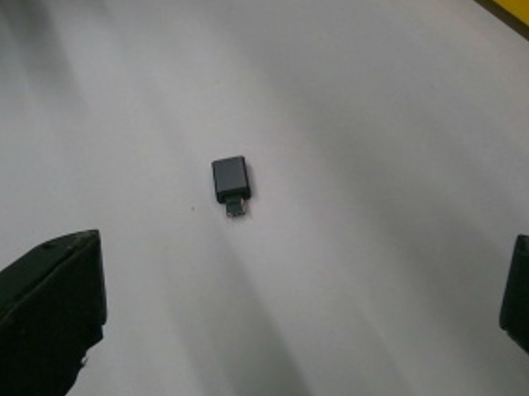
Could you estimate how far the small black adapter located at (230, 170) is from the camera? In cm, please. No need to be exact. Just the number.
17
